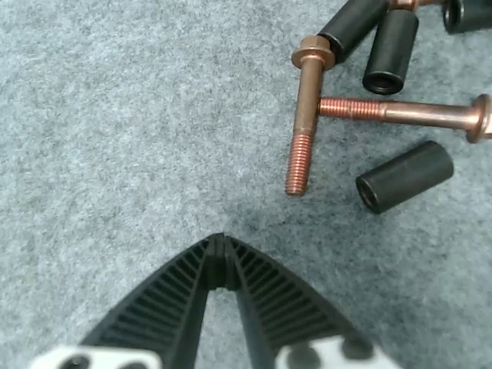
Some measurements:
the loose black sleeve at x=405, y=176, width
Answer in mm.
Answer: 17 mm
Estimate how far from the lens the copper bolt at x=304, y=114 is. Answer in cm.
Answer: 15.9 cm
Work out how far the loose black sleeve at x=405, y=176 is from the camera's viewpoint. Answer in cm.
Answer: 13.8 cm
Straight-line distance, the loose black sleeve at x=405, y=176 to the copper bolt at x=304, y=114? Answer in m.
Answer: 0.051 m
